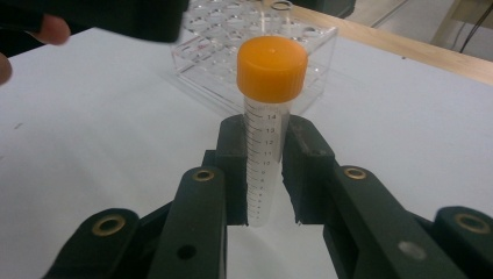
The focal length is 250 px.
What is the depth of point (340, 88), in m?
0.281
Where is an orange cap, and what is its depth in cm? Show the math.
Pixel: (272, 56)
Endpoints: (237, 69), (305, 69)
Size in pixels = 305 - 237 = 68 px
Actual size ~ 1.8 cm
Distance from the camera = focal length * actual size / size in pixels = 250 * 1.8 / 68 = 6.6 cm
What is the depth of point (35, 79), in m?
0.304
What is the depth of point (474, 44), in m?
1.166
